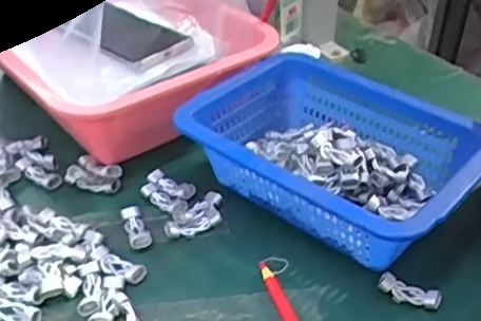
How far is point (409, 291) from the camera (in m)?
0.417
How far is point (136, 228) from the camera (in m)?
0.461
